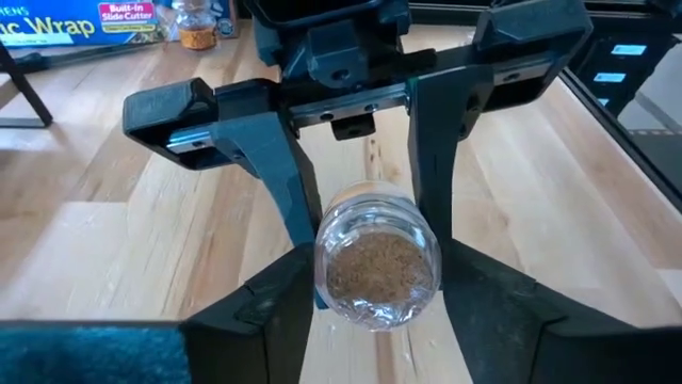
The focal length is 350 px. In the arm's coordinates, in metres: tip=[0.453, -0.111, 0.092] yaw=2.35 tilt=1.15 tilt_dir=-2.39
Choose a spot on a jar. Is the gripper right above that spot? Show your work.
Jar: pixel (377, 251)
Where the gripper would land: (375, 254)
Offset right in the picture ≈ -0.001 m
Offset up in the picture ≈ -0.008 m
Picture right, in the arm's axes = (cos(yaw), sin(yaw)) = (cos(2.35), sin(2.35)) = (-0.703, 0.711)
Picture up, in the arm's axes = (-sin(yaw), cos(yaw)) = (-0.711, -0.703)
Move = offset right · picture right + offset up · picture up = -0.001 · (-0.703, 0.711) + (-0.008) · (-0.711, -0.703) = (0.006, 0.005) m
New position = tip + move = (0.453, -0.111) + (0.006, 0.005) = (0.459, -0.106) m
Distance to move = √(0.006² + 0.005²) = 0.008 m
Lined up (within 0.02 m)? 0.008 < 0.02, so yes
